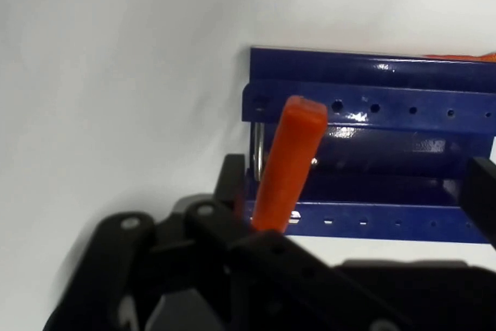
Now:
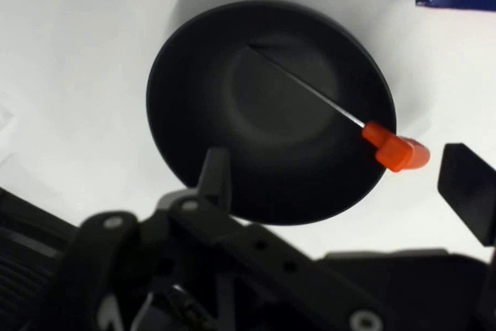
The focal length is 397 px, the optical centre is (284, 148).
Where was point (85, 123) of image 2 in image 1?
out of view
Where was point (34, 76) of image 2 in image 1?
out of view
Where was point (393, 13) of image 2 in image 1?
hidden
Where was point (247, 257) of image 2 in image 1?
on the gripper
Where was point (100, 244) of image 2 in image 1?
on the gripper
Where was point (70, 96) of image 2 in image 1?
out of view
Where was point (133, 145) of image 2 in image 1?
out of view
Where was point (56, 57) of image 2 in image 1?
out of view
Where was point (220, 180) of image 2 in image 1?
on the gripper
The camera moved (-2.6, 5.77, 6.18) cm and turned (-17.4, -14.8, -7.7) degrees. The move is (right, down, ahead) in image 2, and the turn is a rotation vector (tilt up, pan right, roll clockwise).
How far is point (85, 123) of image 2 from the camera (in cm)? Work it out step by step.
Match in image 1: out of view, so can't triangulate
Estimated depth ≈ 29.1 cm
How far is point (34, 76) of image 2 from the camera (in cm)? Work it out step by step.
Match in image 1: out of view, so can't triangulate
Estimated depth ≈ 28.2 cm
